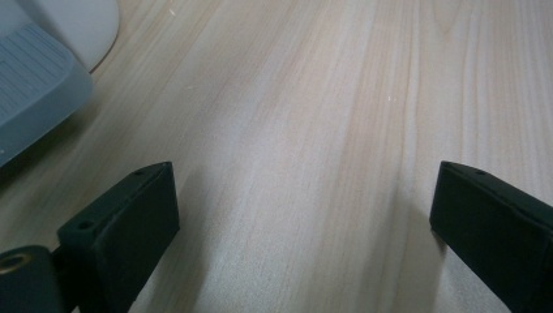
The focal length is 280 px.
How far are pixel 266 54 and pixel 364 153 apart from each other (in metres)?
0.067

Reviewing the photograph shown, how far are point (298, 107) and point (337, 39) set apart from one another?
47 millimetres

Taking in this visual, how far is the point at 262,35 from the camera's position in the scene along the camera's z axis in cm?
14.3

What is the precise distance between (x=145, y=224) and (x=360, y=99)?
3.87 inches

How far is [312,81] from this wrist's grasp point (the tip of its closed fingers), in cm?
4.5

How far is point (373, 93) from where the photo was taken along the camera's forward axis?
127 millimetres

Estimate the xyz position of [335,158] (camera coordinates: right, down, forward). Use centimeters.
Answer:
(2.3, 0.1, 11.2)

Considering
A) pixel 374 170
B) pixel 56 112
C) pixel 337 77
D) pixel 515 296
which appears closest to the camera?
pixel 515 296

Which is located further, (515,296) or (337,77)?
(337,77)

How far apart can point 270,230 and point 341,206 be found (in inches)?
1.05

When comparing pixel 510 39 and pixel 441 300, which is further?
pixel 510 39

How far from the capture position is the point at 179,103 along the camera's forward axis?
0.123 m

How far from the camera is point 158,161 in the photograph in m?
0.110

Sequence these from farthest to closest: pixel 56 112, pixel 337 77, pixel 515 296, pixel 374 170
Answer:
pixel 337 77 → pixel 374 170 → pixel 56 112 → pixel 515 296

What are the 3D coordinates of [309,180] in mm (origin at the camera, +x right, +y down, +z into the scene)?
(12, 9, 107)

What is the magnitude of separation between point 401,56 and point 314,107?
54 mm

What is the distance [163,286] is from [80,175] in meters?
0.054

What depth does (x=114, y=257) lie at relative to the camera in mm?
58

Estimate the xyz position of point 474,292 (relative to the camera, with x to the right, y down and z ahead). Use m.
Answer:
(0.063, 0.044, 0.090)

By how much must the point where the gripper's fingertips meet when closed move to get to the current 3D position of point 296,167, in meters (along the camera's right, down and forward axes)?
(-0.002, -0.003, -0.004)

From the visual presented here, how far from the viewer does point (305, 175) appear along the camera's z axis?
0.108m

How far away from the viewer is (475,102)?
12.5 centimetres

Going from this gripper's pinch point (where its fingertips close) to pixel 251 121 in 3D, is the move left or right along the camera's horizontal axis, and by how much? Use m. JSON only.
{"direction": "left", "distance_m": 0.020}

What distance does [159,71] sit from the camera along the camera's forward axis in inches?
5.16

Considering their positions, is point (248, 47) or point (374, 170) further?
point (248, 47)

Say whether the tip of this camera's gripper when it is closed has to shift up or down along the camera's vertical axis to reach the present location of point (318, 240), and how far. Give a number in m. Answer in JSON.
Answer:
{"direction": "down", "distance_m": 0.021}

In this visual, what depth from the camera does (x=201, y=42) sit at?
14.0 cm
